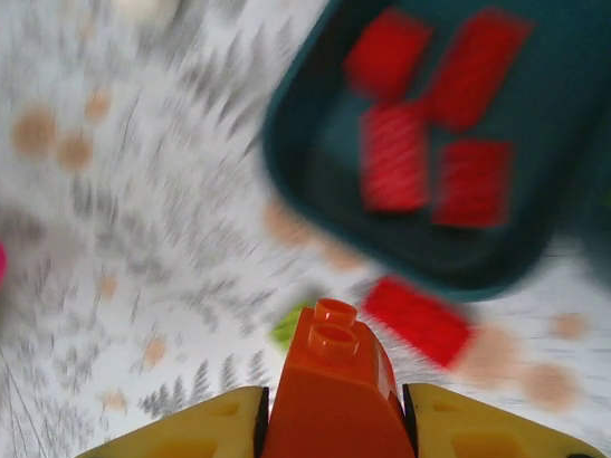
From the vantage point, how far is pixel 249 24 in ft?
1.07

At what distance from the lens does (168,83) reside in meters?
0.33

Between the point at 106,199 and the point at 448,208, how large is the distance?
0.24 metres

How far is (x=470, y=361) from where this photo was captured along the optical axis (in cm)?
25.9

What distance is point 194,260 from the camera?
30.5 centimetres

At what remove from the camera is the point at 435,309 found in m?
0.25

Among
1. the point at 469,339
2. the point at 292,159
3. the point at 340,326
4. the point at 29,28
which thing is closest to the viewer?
the point at 340,326

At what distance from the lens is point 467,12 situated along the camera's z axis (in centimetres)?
28.9

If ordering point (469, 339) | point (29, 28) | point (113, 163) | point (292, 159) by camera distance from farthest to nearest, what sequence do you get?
point (29, 28) > point (113, 163) > point (292, 159) > point (469, 339)

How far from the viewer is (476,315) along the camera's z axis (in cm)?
26.2

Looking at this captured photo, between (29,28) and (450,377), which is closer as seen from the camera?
(450,377)

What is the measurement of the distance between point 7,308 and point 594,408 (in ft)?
1.32

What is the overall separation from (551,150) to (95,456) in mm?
283

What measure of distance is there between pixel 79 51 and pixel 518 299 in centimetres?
37.0

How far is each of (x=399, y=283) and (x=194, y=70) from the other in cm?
21.6

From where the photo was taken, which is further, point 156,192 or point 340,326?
point 156,192

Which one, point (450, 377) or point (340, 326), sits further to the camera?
point (450, 377)

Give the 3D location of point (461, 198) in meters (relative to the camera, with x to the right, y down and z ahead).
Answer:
(0.092, -0.018, 0.252)

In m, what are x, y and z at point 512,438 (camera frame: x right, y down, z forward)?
(0.033, 0.033, 0.066)

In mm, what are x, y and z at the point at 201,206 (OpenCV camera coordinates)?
(-73, -16, 311)

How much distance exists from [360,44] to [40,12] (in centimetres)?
27.7

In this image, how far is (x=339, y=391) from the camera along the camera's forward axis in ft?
0.27

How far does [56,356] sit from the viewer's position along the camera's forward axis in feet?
1.04
